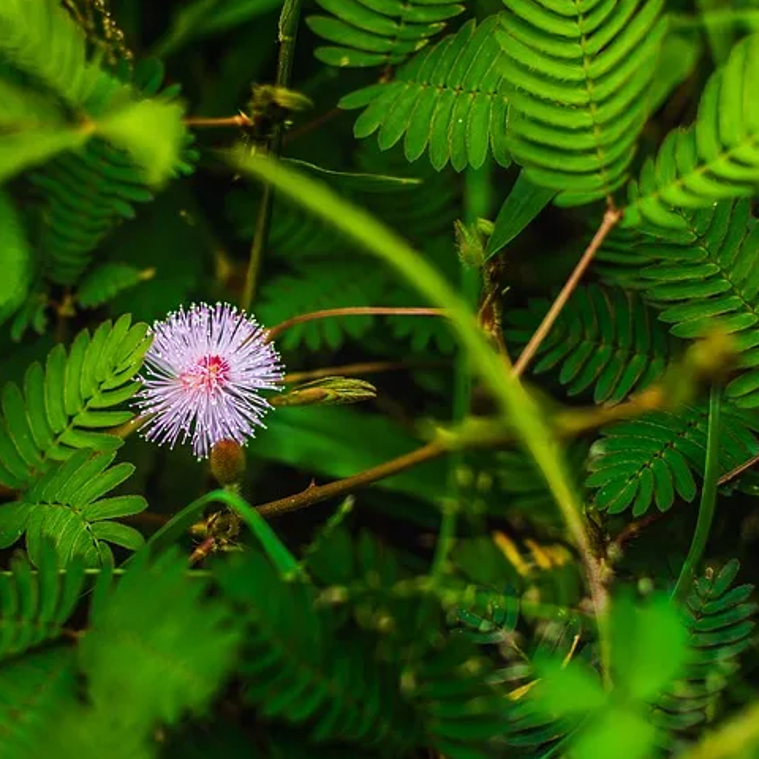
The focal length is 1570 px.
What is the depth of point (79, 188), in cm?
21.2
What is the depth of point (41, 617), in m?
0.17
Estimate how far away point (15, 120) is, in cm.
18.2
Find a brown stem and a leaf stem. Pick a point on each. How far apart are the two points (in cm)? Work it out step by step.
Brown stem: at (353, 315), depth: about 22.0 cm
Leaf stem: at (704, 497), depth: about 18.5 cm
Gap in the image plane: about 4.4 cm
Depth gap = 22.0 - 18.5 = 3.5 cm
Distance = sqrt(gap in the image plane^2 + depth gap^2) = sqrt(4.4^2 + 3.5^2) = 5.6 cm
